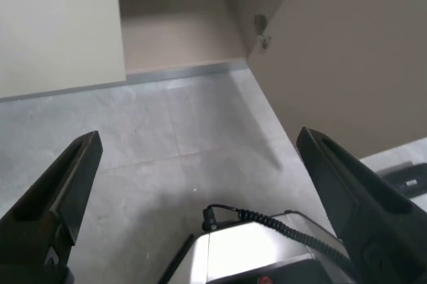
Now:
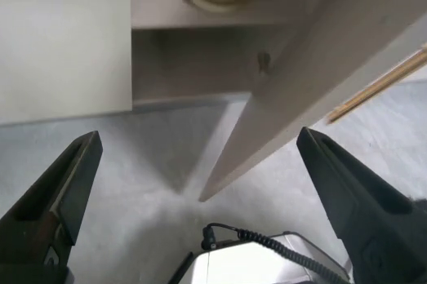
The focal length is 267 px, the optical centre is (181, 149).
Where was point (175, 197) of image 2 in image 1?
[174, 168]
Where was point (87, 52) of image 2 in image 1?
[74, 16]
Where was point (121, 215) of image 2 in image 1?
[120, 187]
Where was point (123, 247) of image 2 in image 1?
[124, 218]
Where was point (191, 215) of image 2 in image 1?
[190, 186]
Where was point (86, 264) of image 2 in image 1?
[89, 235]
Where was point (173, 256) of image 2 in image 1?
[174, 225]
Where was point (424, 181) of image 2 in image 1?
[426, 146]
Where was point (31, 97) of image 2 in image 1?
[21, 68]
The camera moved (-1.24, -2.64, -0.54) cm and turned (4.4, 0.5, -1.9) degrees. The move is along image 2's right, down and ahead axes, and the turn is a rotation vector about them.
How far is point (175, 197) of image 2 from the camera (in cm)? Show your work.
Same point in image 1: (174, 168)
Lens distortion: small
Corrected for the turn = (174, 168) rotated by (-4.4, -0.5, 1.9) degrees = (171, 188)
Disparity in y = 188 - 197 = -9 px, too small to triangulate
Depth by eye: about 77.9 cm
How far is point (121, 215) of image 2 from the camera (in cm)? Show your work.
Same point in image 1: (120, 187)
Lens distortion: small
Corrected for the turn = (120, 187) rotated by (-4.4, -0.5, 1.9) degrees = (115, 206)
Disparity in y = 206 - 215 = -9 px, too small to triangulate
Depth by eye: about 73.6 cm
